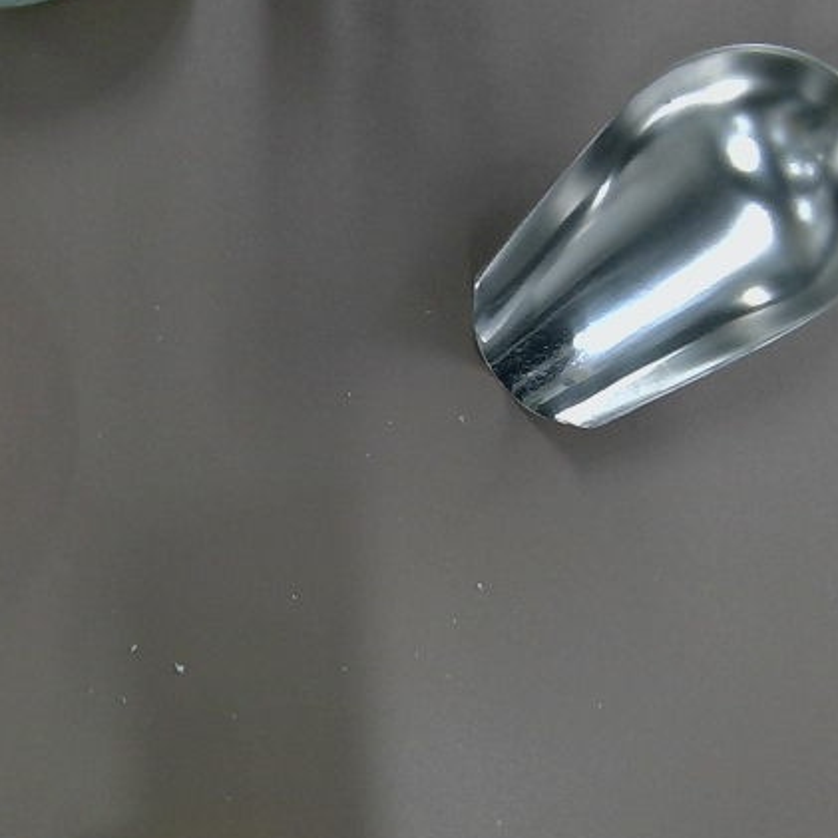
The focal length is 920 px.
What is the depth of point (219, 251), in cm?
35.8
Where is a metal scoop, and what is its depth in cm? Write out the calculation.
Position in the image: (685, 265)
Edges: (687, 60), (827, 305)
Span in the image = √((827 - 687)² + (305 - 60)²) = 282 px
Physical span ≈ 9.5 cm
Distance from the camera = focal length · physical span / span in the image = 920 · 9.5 / 282 = 31.0 cm
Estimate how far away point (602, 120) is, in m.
0.35
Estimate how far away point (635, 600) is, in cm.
33.9
